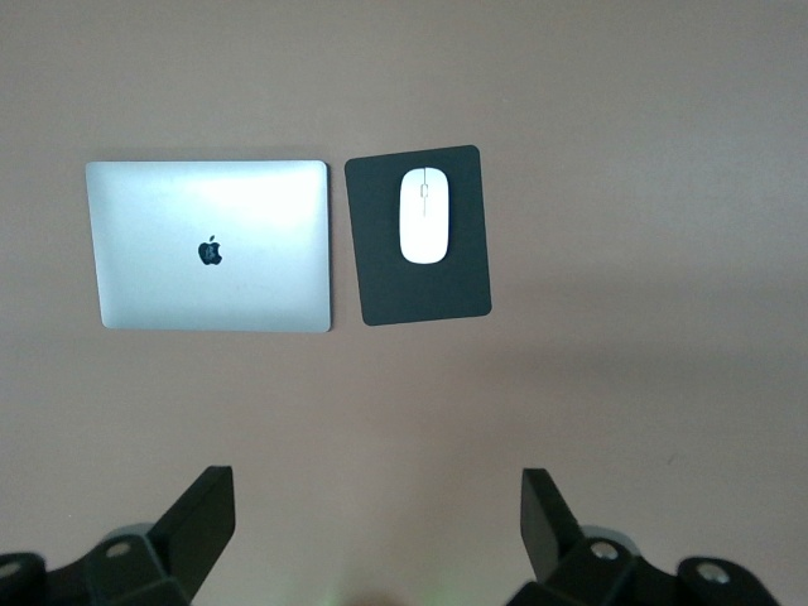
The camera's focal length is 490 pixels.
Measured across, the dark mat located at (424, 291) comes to 6 inches.
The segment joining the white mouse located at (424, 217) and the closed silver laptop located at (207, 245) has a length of 11 inches.
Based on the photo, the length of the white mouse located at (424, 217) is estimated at 4 inches.
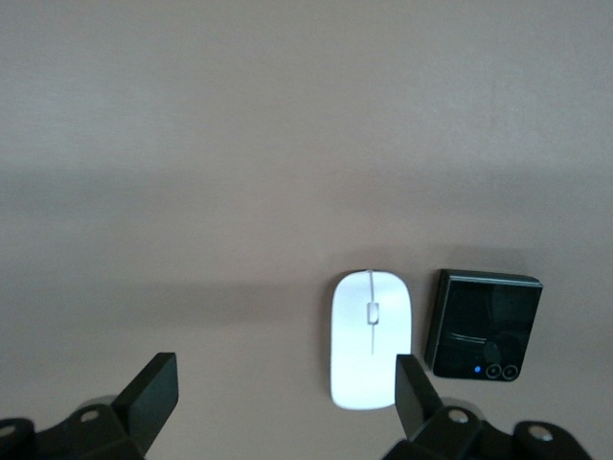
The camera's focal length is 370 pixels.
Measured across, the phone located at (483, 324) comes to 3 inches.
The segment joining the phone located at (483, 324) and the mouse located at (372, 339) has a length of 3 inches.
